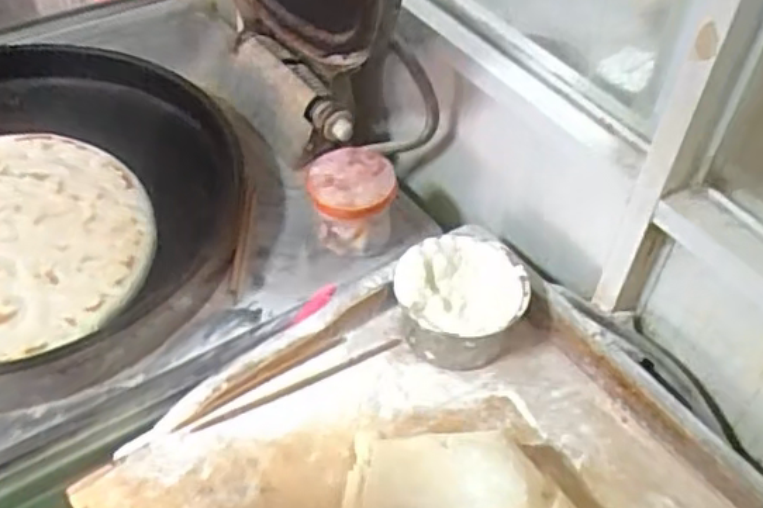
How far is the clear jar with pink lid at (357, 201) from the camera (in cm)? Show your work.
Edge pixels: (350, 146), (350, 255)
Physical size ≈ 12.5 cm
Apparent size = 255 − 146 = 109 px
Focal length ≈ 820 px
Distance = focal length × physical size ÷ apparent size = 820 × 12.5 ÷ 109 = 94.0 cm
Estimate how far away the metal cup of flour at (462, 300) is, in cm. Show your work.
Edge pixels: (462, 229), (462, 370)
Physical size ≈ 14.4 cm
Apparent size = 370 − 229 = 141 px
Distance = focal length × physical size ÷ apparent size = 820 × 14.4 ÷ 141 = 83.7 cm
